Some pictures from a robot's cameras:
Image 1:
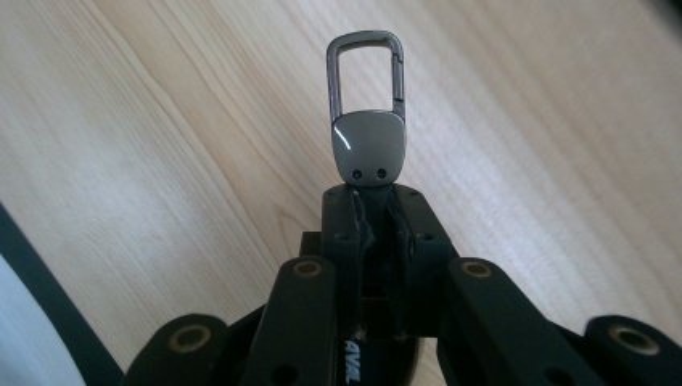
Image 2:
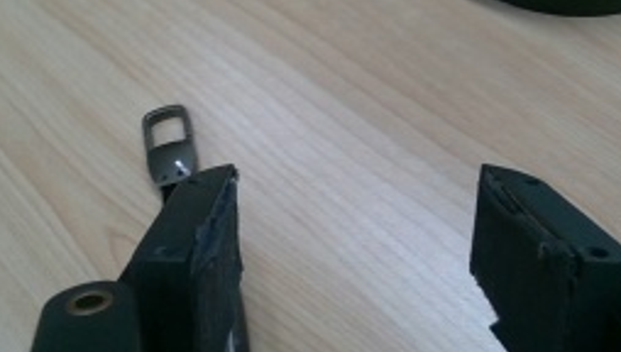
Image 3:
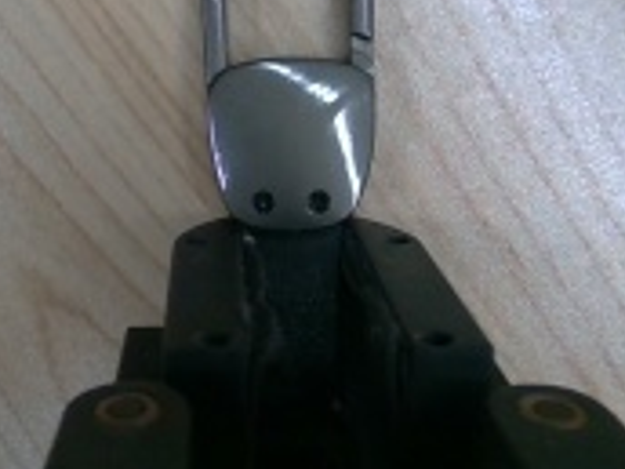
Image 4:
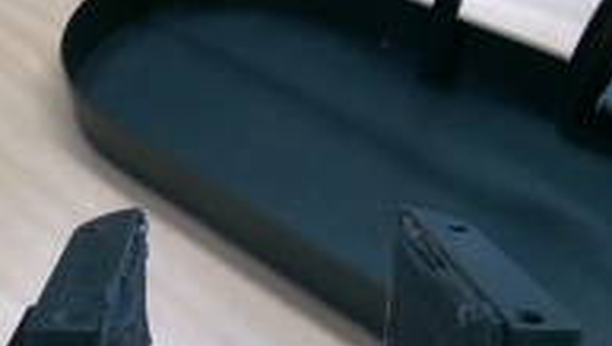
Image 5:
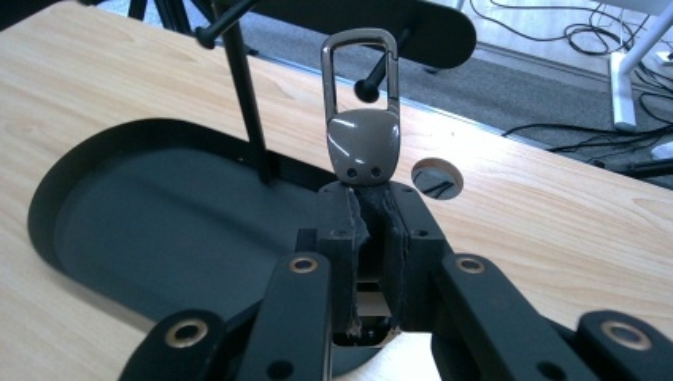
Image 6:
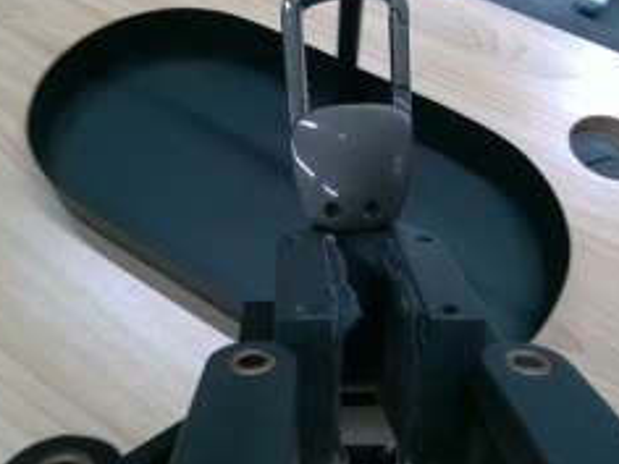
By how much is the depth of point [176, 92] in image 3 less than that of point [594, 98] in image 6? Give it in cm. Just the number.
25.7

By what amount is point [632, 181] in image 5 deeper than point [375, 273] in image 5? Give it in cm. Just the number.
24.7

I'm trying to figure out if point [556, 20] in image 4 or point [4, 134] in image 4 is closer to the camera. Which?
point [4, 134] in image 4

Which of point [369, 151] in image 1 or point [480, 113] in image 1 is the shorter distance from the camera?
point [369, 151] in image 1

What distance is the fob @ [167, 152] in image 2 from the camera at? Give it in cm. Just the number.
22.8

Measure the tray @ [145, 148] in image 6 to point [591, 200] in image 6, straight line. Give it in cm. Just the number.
25.4

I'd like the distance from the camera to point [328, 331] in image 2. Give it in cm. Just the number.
19.8

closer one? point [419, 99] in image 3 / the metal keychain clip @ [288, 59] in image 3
metal keychain clip @ [288, 59] in image 3

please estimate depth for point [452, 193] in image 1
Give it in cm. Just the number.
16.0

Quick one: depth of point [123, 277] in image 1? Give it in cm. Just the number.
15.7

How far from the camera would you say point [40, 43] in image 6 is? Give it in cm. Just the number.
37.7

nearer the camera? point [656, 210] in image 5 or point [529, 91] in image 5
point [656, 210] in image 5

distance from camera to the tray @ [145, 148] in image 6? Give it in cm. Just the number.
33.0

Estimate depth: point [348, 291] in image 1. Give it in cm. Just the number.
7.7

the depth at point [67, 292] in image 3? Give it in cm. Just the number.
10.8

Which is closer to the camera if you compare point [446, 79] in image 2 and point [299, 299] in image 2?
point [299, 299] in image 2

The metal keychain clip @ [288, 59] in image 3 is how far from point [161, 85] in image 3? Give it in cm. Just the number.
2.6

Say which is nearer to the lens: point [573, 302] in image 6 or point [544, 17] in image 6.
point [573, 302] in image 6

